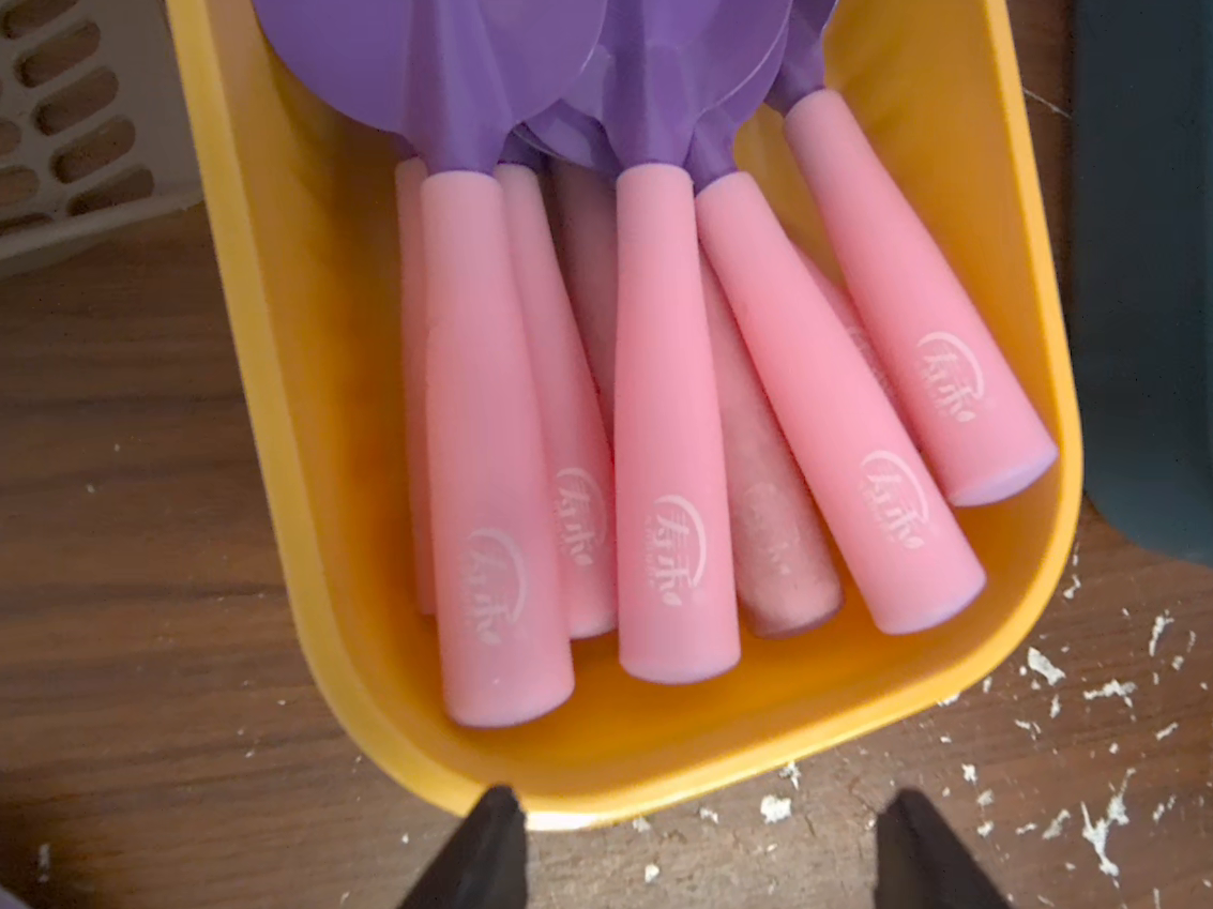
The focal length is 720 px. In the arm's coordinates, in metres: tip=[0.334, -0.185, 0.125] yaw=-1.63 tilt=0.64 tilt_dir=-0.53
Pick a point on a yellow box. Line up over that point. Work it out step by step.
Yellow box: pixel (267, 320)
Spot straight below the gripper: (596, 640)
Gap right in the picture: about -0.061 m
Gap up in the picture: about 0.060 m
Picture right, in the arm's axes = (cos(yaw), sin(yaw)) = (cos(-1.63), sin(-1.63)) = (-0.059, -0.998)
Picture up, in the arm's axes = (-sin(yaw), cos(yaw)) = (0.998, -0.059)
Move = gap right * picture right + gap up * picture up = -0.061 * (-0.059, -0.998) + 0.060 * (0.998, -0.059) = (0.063, 0.057) m
Target = tip + move = (0.334, -0.185) + (0.063, 0.057) = (0.397, -0.128) m
Length of the move = sqrt(0.063^2 + 0.057^2) = 0.085 m
Lined up before moving (within 0.02 m)? 0.085 >= 0.02, so no
